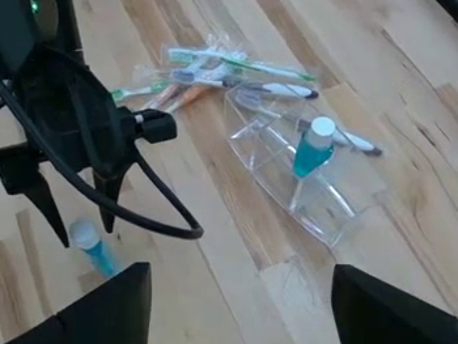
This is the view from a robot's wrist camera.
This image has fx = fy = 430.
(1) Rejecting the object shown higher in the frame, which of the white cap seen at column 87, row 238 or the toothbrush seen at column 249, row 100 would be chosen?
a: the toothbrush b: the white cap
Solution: b: the white cap
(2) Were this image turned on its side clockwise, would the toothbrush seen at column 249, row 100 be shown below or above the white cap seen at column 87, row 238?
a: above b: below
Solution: b: below
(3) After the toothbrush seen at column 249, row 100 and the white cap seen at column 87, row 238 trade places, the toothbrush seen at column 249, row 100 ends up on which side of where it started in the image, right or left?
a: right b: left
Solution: b: left
